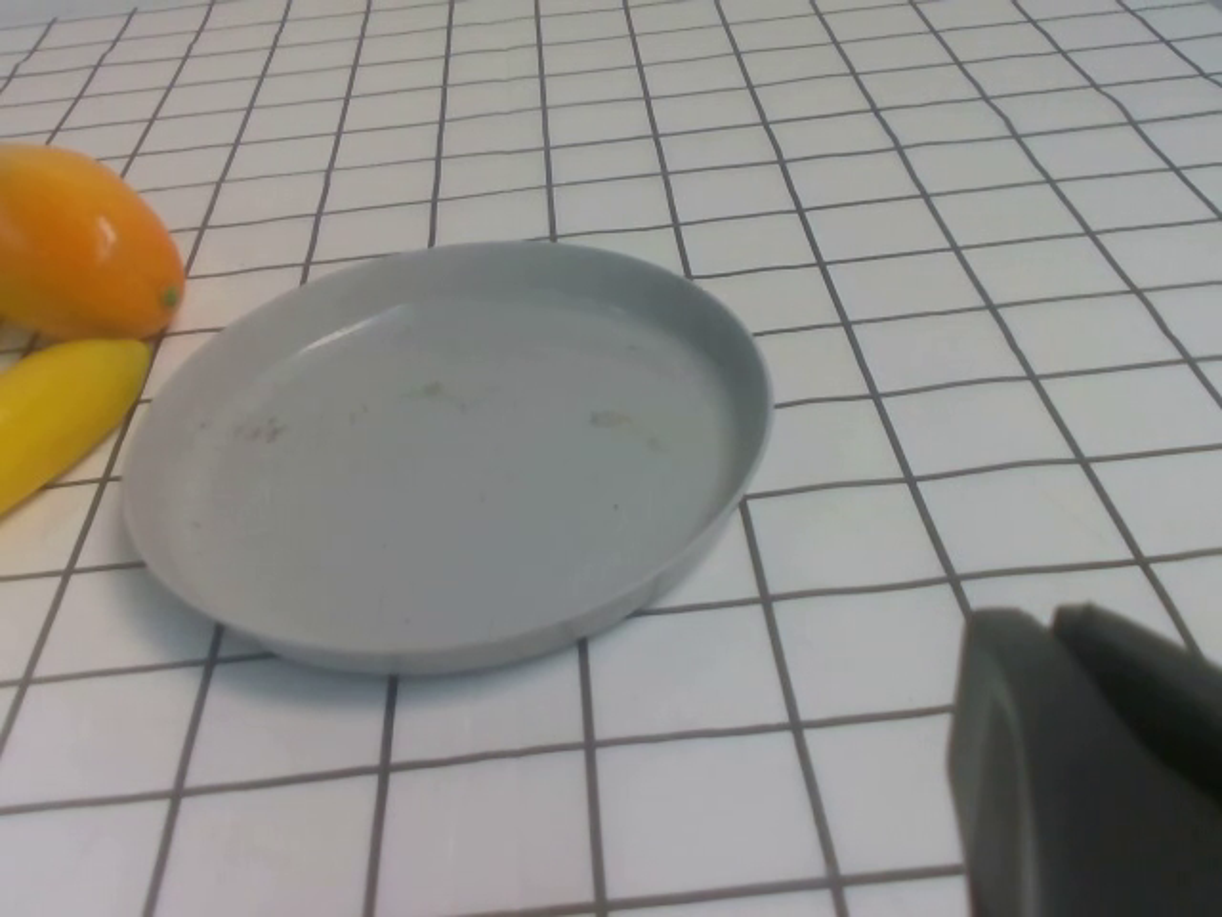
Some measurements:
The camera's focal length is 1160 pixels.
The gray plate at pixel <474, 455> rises 18 mm from the table.
